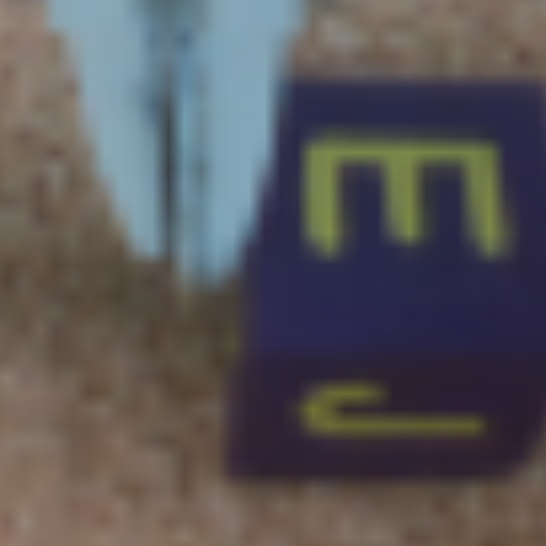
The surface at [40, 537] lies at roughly 7.8 inches from the camera.
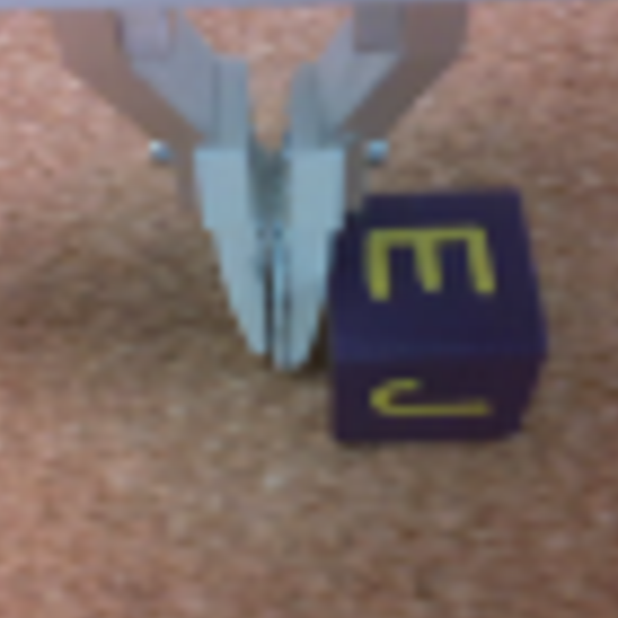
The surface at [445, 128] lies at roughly 8.7 inches from the camera.
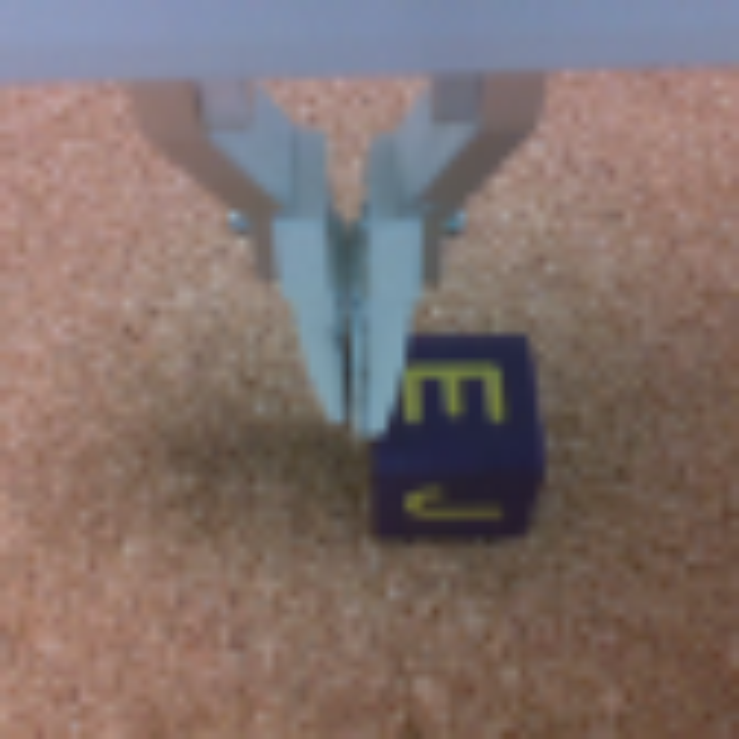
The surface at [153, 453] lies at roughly 8.9 inches from the camera.
